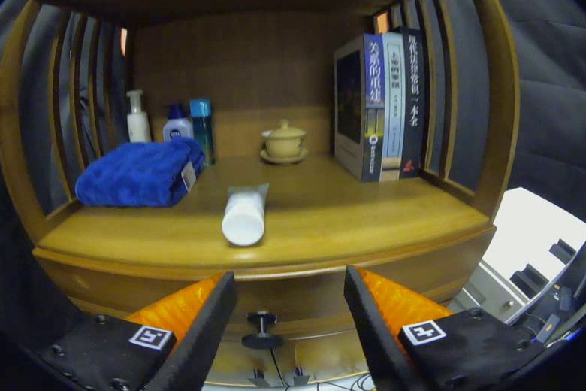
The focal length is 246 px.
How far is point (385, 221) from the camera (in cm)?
25.1
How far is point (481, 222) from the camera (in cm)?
22.1
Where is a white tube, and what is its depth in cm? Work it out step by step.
Location: (244, 214)
Edge pixels: (224, 212), (264, 215)
Span in the image = √((264 − 224)² + (215 − 212)²) = 40 px
Real span ≈ 3.6 cm
Distance from the camera = focal length × real span / span in the image = 246 × 3.6 / 40 = 22.1 cm
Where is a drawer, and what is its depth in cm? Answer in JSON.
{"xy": [293, 307], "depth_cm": 20.0}
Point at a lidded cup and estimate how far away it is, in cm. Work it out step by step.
Location: (284, 141)
Edge pixels: (263, 142), (304, 142)
Span in the image = 304 − 263 = 41 px
Real span ≈ 7.6 cm
Distance from the camera = focal length × real span / span in the image = 246 × 7.6 / 41 = 45.6 cm
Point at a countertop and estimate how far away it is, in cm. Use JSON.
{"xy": [328, 228], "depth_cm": 24.6}
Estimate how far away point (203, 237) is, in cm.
23.3
